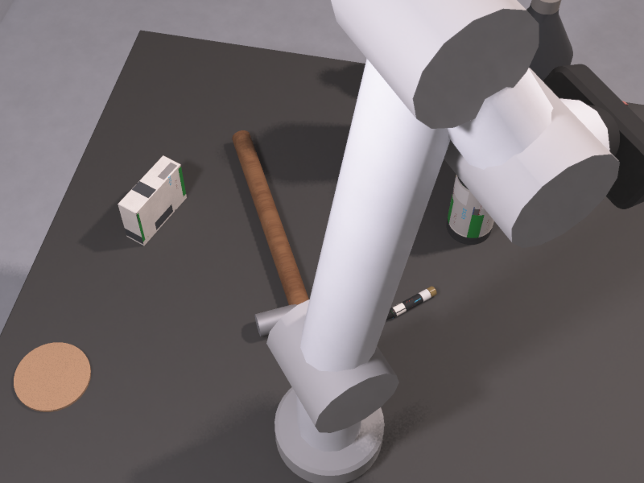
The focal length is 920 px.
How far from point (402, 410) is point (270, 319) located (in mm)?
182

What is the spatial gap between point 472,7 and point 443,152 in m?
0.137

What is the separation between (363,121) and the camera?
24.02 inches

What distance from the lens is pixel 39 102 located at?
7.746 feet

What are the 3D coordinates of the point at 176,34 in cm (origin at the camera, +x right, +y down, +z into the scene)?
(-39.7, -56.6, 251.2)

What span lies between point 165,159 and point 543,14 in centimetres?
48.2

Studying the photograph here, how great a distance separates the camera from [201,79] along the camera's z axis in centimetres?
131.9

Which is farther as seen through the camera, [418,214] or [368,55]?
[418,214]

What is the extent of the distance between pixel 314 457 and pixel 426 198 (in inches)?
15.73

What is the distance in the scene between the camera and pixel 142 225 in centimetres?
112.4

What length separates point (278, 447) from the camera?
0.987 m

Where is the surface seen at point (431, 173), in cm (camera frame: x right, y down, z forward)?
(7.5, -4.7, 63.5)

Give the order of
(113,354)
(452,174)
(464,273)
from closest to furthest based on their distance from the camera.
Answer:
(113,354) → (464,273) → (452,174)

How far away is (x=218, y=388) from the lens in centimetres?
104.0

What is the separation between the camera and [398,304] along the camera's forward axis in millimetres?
1093

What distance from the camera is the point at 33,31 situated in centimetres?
251.2

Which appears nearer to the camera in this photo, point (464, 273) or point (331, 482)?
point (331, 482)
